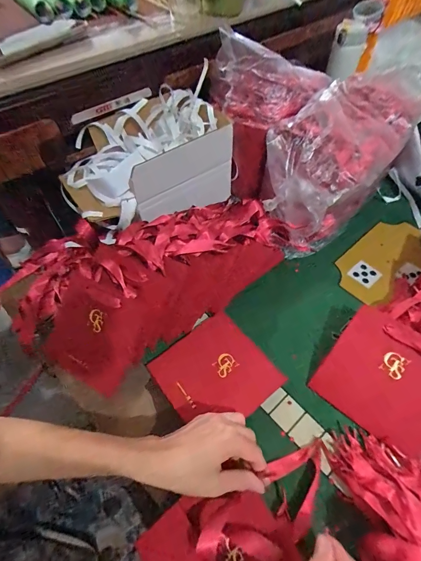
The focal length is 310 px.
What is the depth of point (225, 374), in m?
0.418
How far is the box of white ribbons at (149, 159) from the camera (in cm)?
53.2
